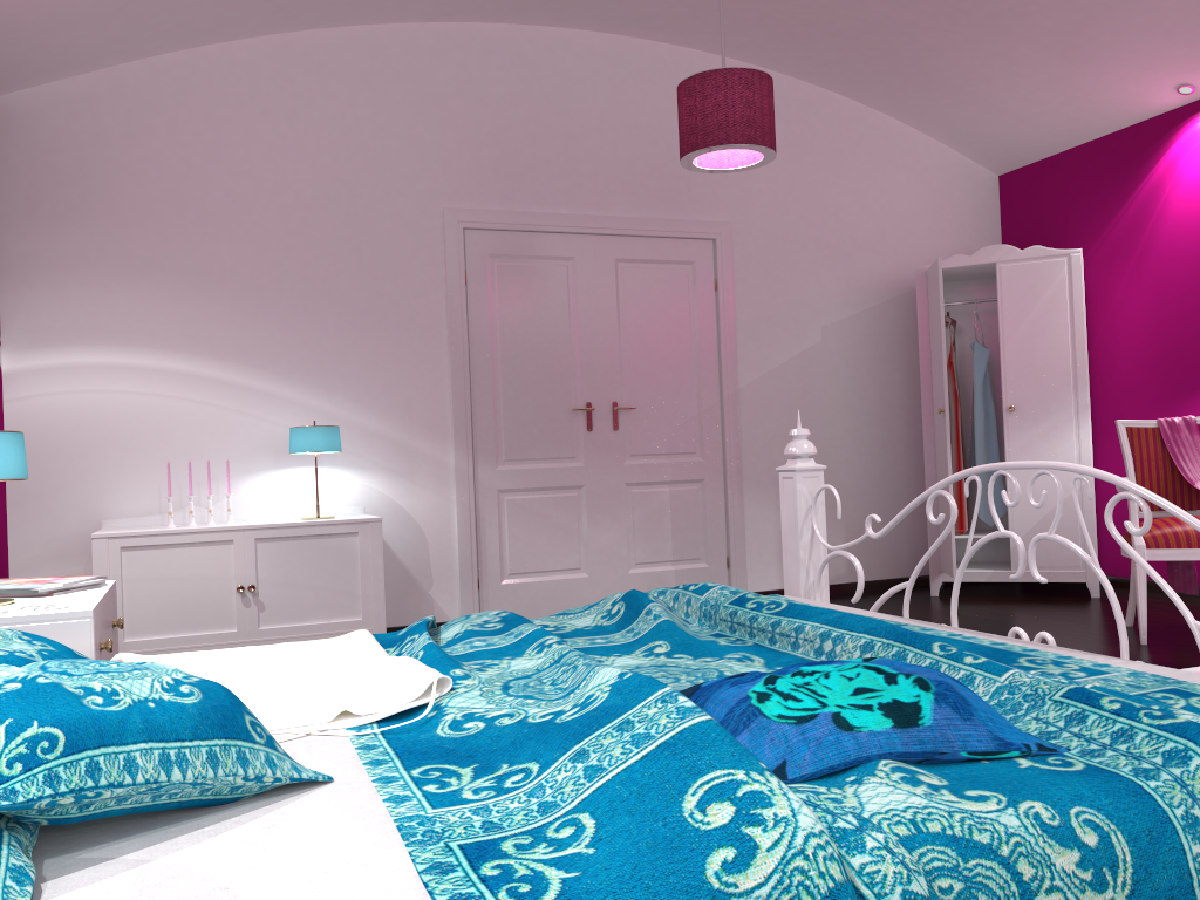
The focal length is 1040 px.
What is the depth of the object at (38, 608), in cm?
237.1
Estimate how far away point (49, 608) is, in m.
2.342
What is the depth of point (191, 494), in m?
4.458
